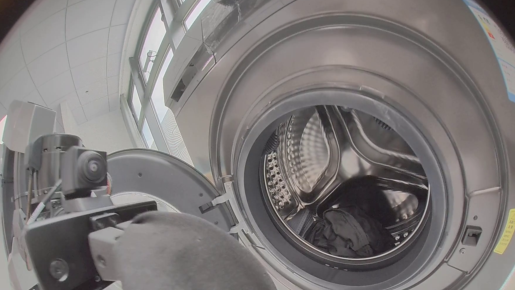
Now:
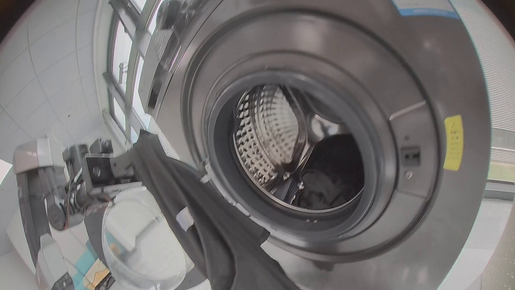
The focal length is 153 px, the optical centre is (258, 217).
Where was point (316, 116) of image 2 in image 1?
[353, 149]
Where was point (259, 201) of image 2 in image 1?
[276, 234]
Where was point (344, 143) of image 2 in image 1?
[372, 185]
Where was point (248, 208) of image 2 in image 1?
[263, 240]
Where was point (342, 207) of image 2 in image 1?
[373, 259]
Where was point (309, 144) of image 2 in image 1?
[337, 178]
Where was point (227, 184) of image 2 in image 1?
[246, 210]
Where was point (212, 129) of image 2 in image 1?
[249, 143]
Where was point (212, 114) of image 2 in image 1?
[257, 124]
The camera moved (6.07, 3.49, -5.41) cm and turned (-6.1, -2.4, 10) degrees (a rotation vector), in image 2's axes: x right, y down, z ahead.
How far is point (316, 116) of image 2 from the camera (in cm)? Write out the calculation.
Same point in image 1: (353, 149)
Lens distortion: too large to triangulate
Depth by eye: about 37.0 cm
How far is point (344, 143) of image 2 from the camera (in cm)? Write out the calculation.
Same point in image 1: (372, 185)
Lens distortion: too large to triangulate
Depth by eye: about 38.8 cm
